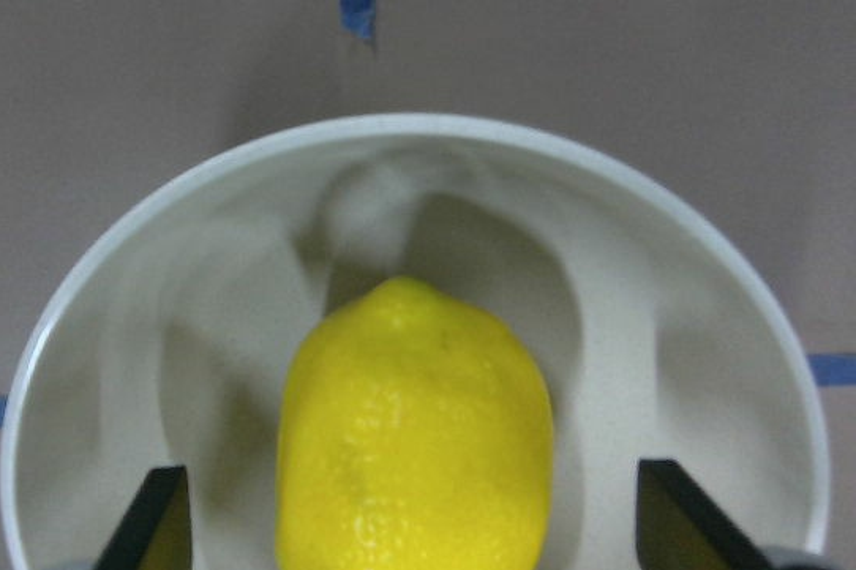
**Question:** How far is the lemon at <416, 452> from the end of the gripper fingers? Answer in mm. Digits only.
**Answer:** 18

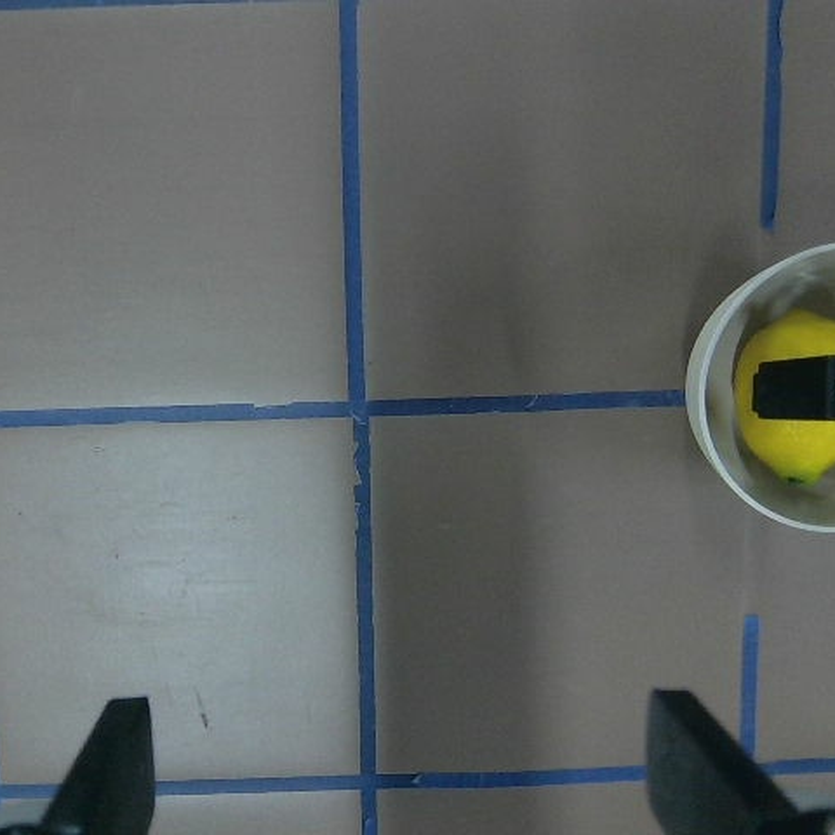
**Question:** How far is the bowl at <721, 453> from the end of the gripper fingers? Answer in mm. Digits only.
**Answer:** 364

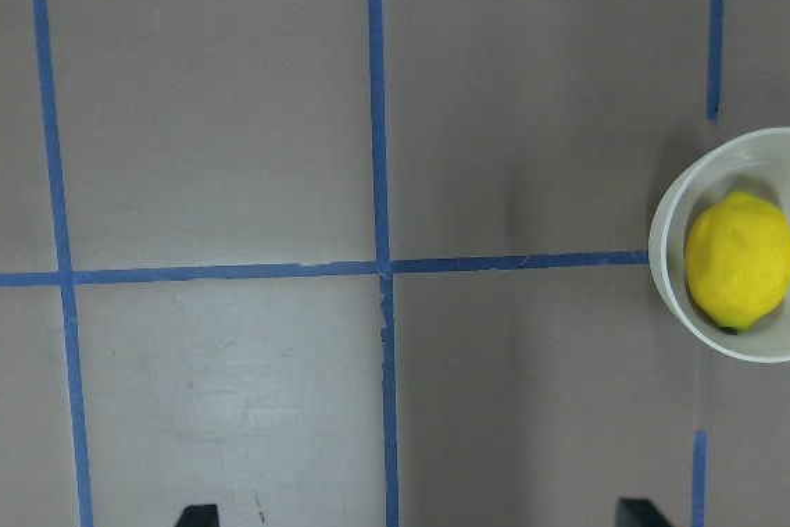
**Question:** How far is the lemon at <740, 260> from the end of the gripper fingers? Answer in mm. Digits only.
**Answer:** 361

